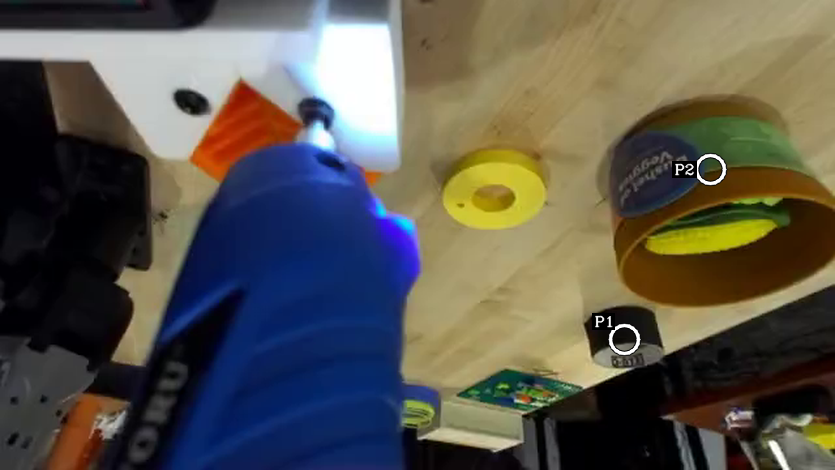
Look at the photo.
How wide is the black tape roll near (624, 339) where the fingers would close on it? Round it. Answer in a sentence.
The estimated width of the black tape roll near (624, 339) is 0.08 m.
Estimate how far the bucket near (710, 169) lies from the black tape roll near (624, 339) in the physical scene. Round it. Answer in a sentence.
The straight-line distance between the black tape roll near (624, 339) and the bucket near (710, 169) is 0.33 m.
